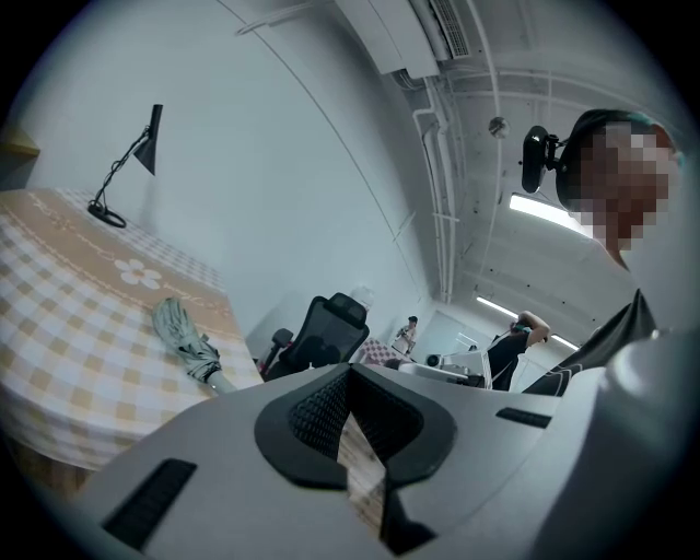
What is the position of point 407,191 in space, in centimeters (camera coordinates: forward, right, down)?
(195.3, 75.9, -117.8)

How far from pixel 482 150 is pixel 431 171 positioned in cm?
99.9

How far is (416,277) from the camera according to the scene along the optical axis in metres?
3.03

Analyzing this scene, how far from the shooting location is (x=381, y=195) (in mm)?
1679

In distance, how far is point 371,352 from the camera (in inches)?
101.58

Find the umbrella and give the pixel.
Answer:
(185, 346)

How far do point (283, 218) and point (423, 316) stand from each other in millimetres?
4439

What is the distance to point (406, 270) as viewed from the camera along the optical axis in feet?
8.79

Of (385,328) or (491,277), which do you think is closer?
(385,328)

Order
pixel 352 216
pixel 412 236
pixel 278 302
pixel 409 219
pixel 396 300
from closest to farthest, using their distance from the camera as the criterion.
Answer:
pixel 278 302, pixel 352 216, pixel 409 219, pixel 412 236, pixel 396 300

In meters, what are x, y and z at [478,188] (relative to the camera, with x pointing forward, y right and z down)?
(2.057, 2.075, -1.497)

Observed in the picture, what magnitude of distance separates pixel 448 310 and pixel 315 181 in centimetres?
460.8

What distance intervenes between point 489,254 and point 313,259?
148.56 inches

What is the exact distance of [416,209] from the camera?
7.286 feet

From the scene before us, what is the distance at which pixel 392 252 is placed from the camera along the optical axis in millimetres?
2227

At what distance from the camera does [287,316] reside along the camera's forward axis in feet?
4.82

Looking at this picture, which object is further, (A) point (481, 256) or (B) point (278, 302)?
(A) point (481, 256)

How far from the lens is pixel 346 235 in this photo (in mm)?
1585
